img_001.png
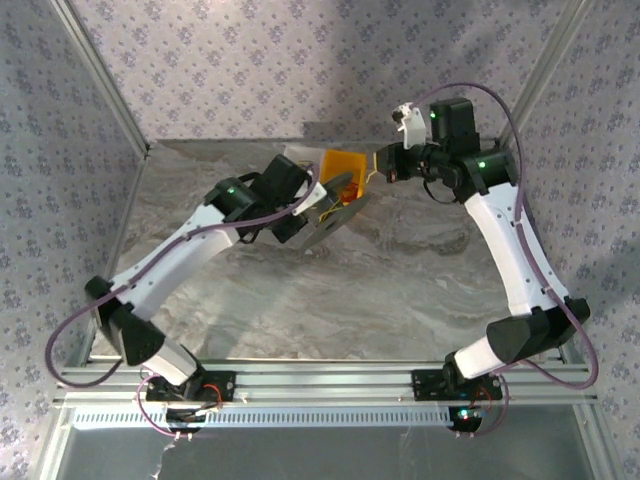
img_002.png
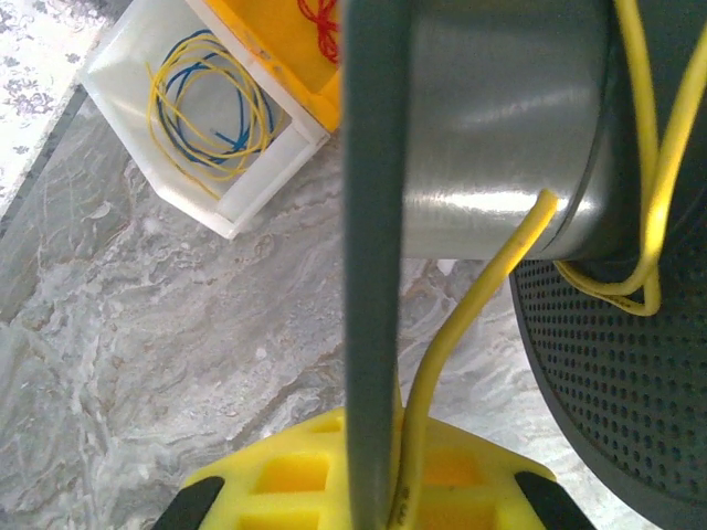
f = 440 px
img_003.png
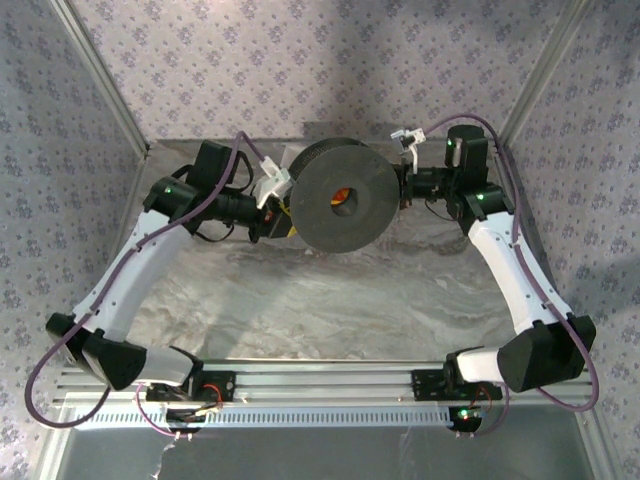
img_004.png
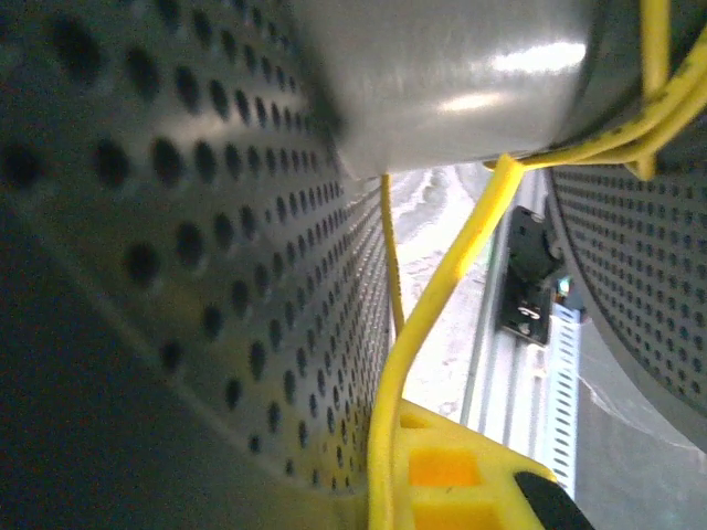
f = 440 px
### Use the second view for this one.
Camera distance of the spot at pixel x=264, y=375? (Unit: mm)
376mm.

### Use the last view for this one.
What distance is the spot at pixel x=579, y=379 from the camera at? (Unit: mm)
516mm.

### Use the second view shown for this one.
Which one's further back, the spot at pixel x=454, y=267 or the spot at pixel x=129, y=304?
The spot at pixel x=129, y=304.

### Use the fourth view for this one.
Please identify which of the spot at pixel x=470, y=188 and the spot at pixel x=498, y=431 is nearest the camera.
The spot at pixel x=498, y=431.

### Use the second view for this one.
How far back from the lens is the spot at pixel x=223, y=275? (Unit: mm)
394mm.

